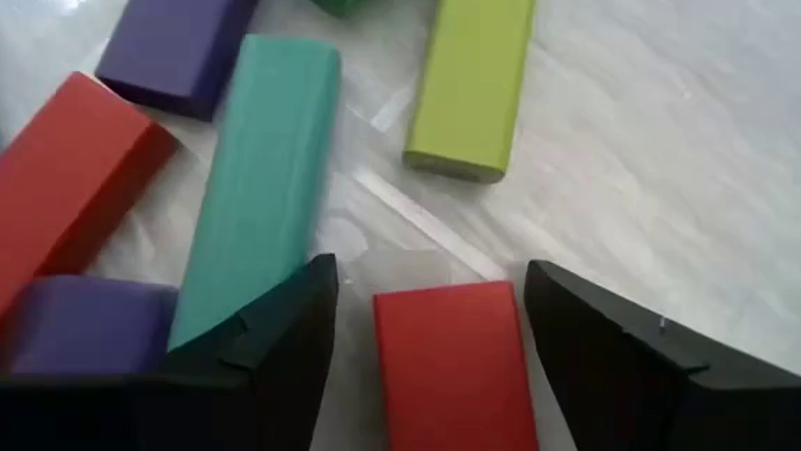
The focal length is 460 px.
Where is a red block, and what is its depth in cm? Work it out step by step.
Location: (450, 369)
Edge pixels: (381, 380), (524, 363)
Apparent size = √((524 − 381)² + (380 − 363)²) = 144 px
Physical size ≈ 3.0 cm
Distance = focal length × physical size ÷ apparent size = 460 × 3.0 ÷ 144 = 9.6 cm
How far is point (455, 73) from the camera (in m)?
0.11
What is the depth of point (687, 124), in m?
0.13
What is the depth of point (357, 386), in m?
0.11
